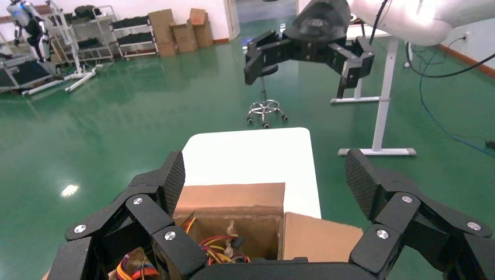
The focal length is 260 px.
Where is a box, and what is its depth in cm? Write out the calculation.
Position in the image: (182, 29)
Endpoints: (181, 25), (188, 51)
Size in pixels = sqrt((188 - 181)^2 + (51 - 25)^2) = 27 px
Real size ≈ 51.5 cm
Distance from the camera = focal length * real size / size in pixels = 260 * 51.5 / 27 = 495.9 cm
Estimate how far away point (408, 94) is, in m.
2.602
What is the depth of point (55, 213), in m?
1.895
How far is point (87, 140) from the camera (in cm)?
274.7
